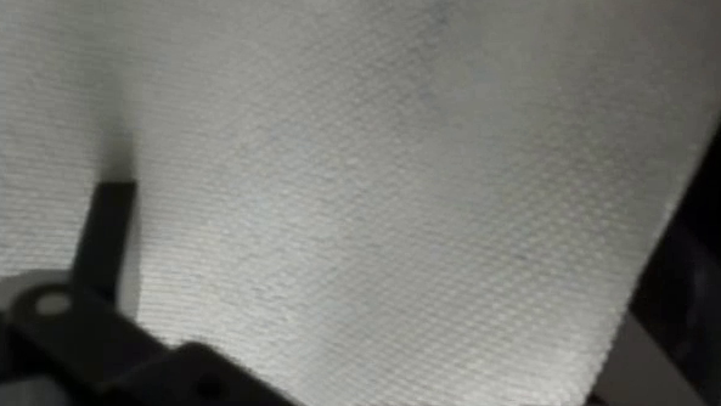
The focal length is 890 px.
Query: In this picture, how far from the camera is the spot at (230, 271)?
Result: Roughly 6.1 inches from the viewpoint.
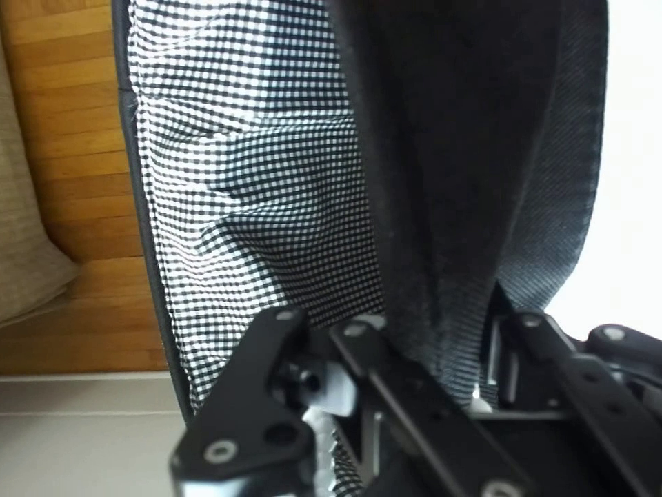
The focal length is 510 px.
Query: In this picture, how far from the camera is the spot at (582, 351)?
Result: Roughly 4.5 inches from the viewpoint.
